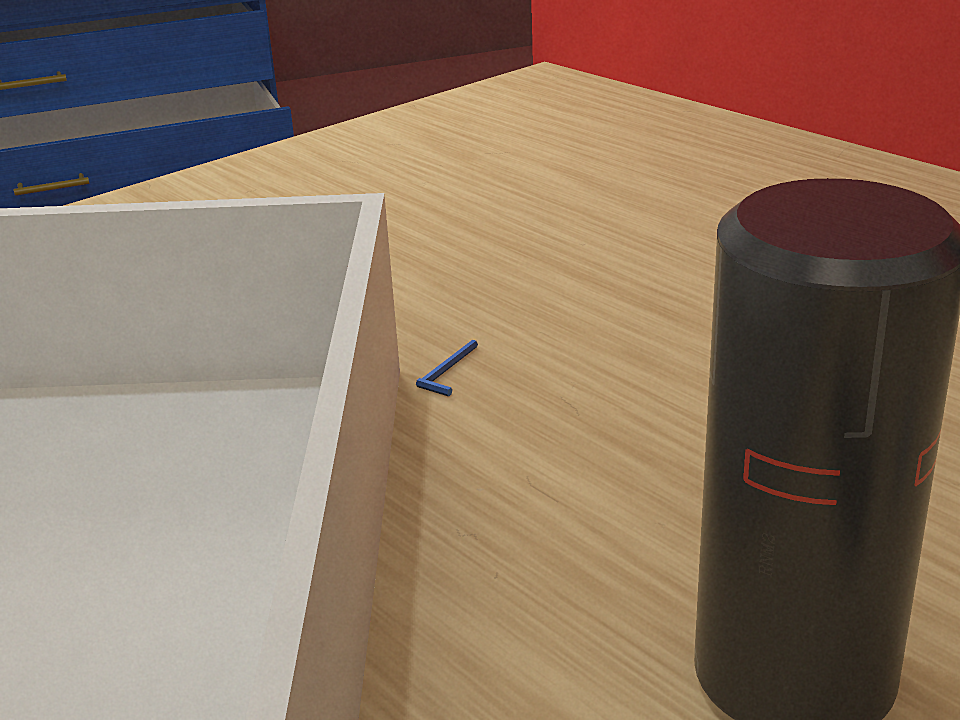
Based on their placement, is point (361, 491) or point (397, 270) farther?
point (397, 270)

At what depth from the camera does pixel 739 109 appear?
2.430 ft

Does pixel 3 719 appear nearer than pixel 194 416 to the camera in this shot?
Yes

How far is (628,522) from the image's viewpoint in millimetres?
396

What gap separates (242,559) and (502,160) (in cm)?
36.1

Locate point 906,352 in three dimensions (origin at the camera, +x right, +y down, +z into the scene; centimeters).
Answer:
(8.8, -0.2, 25.6)

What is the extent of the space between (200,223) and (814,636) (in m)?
0.266

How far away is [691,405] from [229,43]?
1.836 metres

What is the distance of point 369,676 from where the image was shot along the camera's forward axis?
1.119 ft

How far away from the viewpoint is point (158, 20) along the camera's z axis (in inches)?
93.30

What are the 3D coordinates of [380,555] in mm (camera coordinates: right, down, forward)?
(-31, 61, 387)

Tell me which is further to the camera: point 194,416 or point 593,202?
point 593,202

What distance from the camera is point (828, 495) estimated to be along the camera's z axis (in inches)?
10.70

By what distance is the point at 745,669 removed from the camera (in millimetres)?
306

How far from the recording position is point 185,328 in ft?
1.544

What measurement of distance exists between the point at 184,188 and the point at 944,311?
497 millimetres

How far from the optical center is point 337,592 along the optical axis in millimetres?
298

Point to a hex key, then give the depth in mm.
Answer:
[443,368], 484 mm
